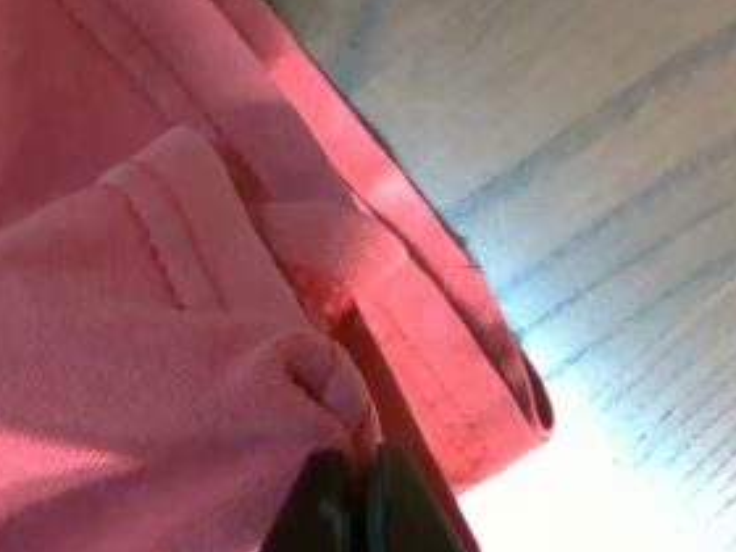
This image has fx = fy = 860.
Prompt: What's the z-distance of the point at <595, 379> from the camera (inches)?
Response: 8.5 inches

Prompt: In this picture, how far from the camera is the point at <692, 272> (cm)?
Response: 20.9 centimeters

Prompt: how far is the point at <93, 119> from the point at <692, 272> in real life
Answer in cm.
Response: 14.3 centimeters

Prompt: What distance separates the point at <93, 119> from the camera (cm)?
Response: 16.2 centimeters

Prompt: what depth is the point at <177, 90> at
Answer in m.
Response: 0.159 meters

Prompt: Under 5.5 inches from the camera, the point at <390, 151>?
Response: Nope

